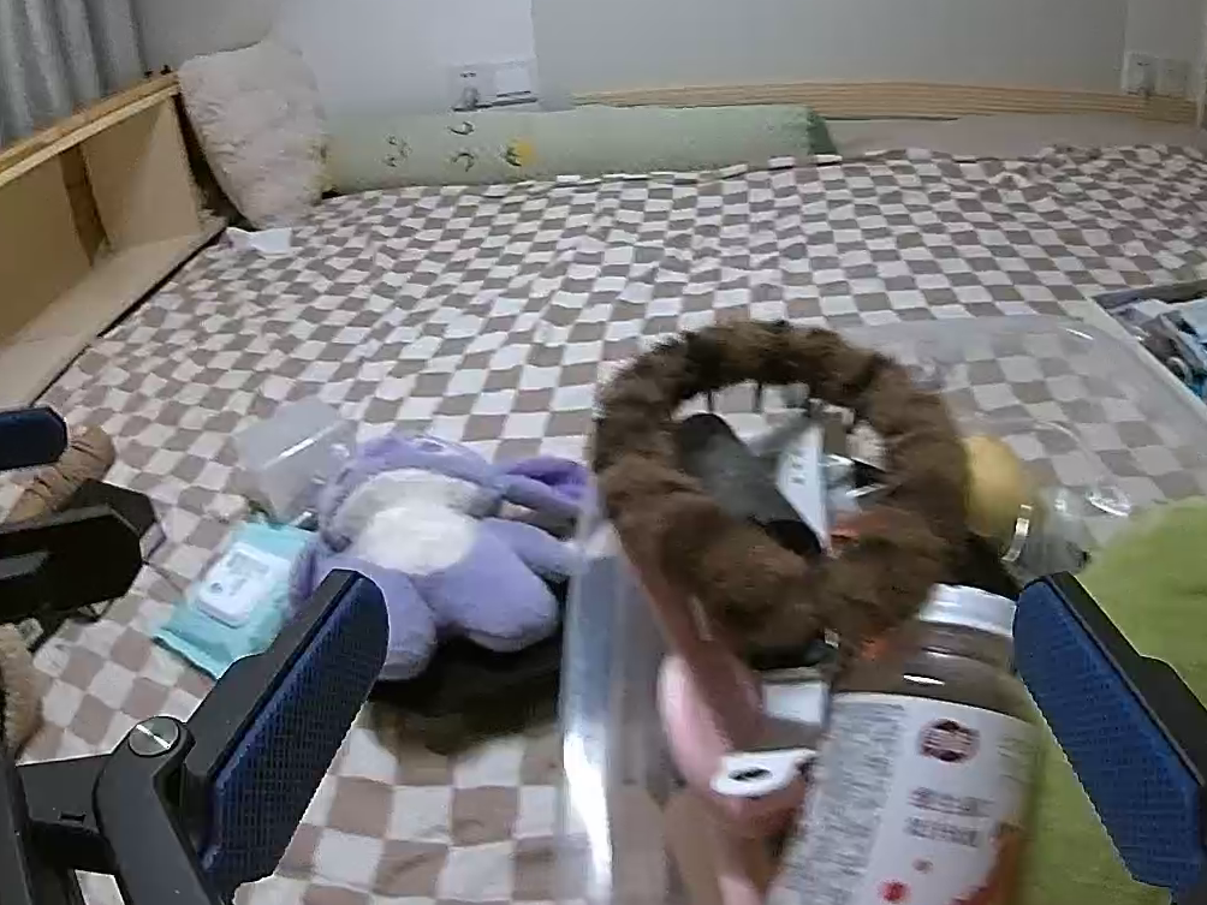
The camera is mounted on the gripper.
Prompt: If a robot that mixes up left and right were told to grab the one on the left in this view, which of the green plush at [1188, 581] or the furry brown leopard-print headband would it grab?
Options: the furry brown leopard-print headband | the green plush
Response: the green plush

Prompt: With x growing to the right, is centre_x minus the green plush's x greater than zero?
Options: no | yes
Response: no

